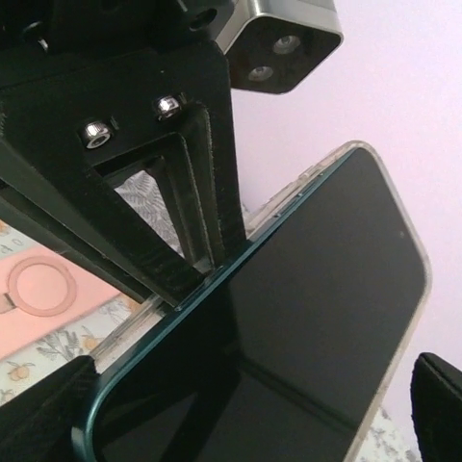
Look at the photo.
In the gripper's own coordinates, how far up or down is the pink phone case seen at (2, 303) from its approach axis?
Down: 118 millimeters
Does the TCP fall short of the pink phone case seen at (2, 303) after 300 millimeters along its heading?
Nope
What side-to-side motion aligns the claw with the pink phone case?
Left: 206 millimeters
